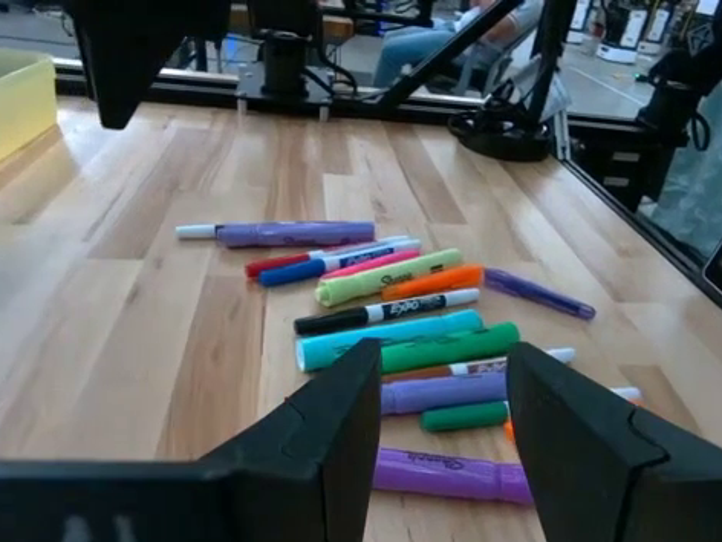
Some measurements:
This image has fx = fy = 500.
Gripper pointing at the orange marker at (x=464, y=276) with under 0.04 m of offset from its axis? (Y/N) N
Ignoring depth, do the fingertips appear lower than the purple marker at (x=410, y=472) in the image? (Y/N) N.
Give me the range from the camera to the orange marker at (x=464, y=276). 0.384 m from the camera.
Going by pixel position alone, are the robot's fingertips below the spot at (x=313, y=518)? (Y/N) N.
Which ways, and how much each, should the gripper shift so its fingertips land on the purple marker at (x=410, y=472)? 0.009 m left, 0.107 m down and 0.089 m forward to reach the purple marker at (x=410, y=472).
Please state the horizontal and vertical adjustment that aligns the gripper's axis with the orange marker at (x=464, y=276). Aligning the claw with the orange marker at (x=464, y=276) in the end effector's frame takes 0.032 m right and 0.073 m down.
